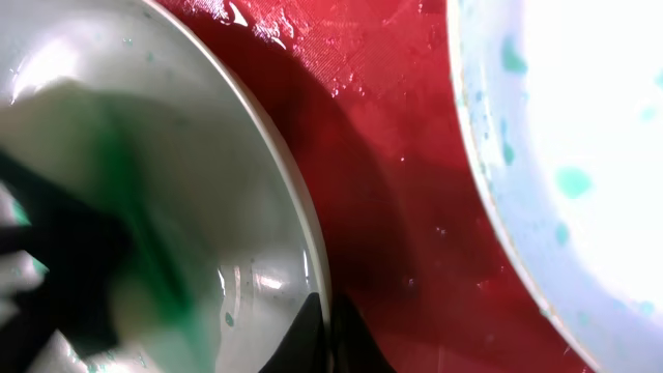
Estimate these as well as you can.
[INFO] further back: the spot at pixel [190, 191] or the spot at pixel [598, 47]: spot at pixel [190, 191]
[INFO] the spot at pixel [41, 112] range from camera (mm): 117
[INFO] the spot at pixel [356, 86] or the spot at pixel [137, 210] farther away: spot at pixel [137, 210]
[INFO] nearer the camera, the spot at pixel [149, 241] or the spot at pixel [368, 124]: spot at pixel [368, 124]
